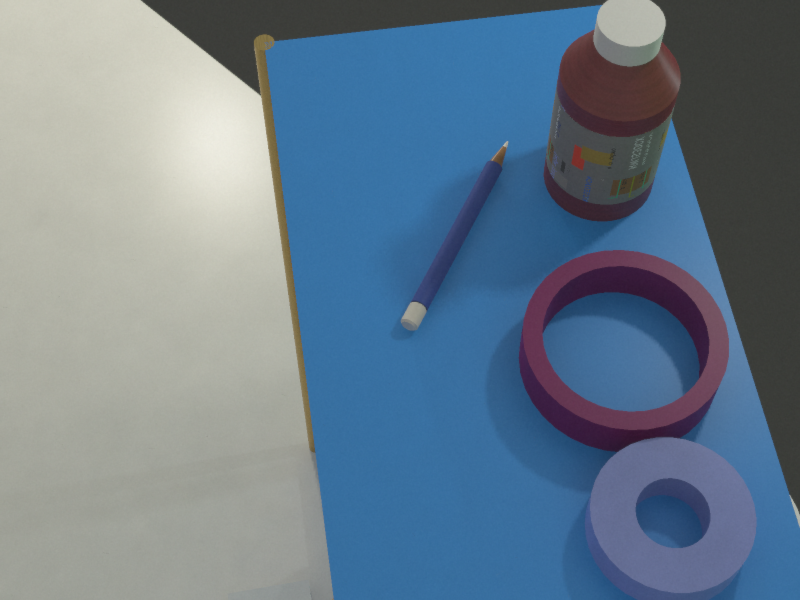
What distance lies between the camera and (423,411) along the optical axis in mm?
628

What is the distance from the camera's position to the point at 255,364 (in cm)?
123.9

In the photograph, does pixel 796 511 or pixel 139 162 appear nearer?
pixel 796 511

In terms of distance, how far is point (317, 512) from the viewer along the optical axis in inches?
45.89

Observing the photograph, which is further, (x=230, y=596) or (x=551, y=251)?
(x=230, y=596)

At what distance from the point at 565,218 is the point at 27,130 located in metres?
0.841

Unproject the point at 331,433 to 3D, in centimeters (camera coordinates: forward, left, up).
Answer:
(62.3, 3.1, -6.1)

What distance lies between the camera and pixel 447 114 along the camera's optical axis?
0.717 meters

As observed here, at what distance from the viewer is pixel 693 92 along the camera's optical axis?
236.8 centimetres

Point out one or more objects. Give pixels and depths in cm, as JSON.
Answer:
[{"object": "bottle", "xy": [611, 113], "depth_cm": 61.2}]

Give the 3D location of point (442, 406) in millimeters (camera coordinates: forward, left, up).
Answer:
(630, -20, -49)

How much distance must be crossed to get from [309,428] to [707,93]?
1.438m

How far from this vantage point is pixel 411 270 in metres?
0.667

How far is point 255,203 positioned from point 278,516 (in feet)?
1.073

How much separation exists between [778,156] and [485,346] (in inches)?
69.93

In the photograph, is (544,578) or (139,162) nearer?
(544,578)

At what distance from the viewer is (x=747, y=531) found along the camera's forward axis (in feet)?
1.897

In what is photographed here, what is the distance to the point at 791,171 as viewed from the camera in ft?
7.484
